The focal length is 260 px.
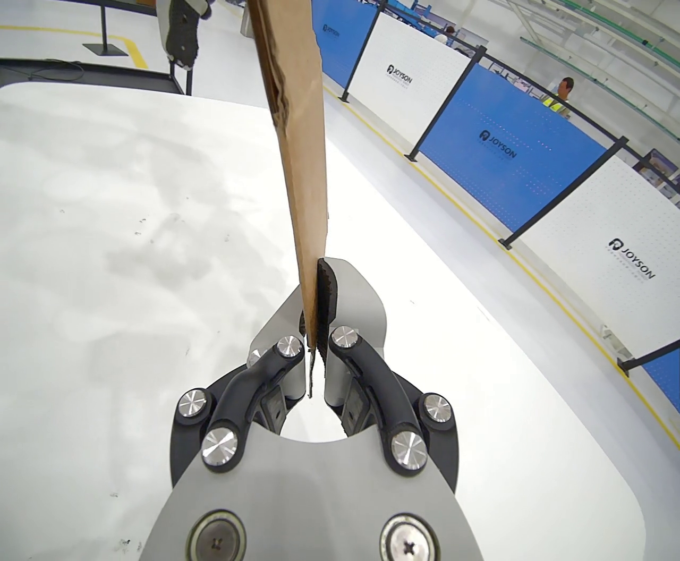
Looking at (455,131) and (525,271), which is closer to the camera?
(525,271)

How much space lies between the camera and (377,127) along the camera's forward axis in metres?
2.82

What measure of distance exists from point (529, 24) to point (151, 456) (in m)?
5.90

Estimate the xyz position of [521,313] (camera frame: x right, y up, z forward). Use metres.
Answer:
(1.347, -0.246, 1.679)

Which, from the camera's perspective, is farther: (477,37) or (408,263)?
(477,37)

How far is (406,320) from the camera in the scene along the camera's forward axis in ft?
1.10

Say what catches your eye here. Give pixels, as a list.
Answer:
- carton (297, 134)

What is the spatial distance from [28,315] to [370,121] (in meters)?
3.31

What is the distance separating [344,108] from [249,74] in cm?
107.4

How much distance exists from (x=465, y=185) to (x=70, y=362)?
2.89m

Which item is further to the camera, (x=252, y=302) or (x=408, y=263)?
(x=408, y=263)

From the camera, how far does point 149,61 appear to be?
6.351ft

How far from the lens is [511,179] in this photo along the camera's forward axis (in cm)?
214.3

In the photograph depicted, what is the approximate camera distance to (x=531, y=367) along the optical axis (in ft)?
1.23

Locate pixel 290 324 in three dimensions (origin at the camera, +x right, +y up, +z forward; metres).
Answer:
(-0.013, -0.018, 0.099)

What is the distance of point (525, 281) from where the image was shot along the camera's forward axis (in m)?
1.98

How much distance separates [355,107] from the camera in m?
2.96

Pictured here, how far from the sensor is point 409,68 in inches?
94.65
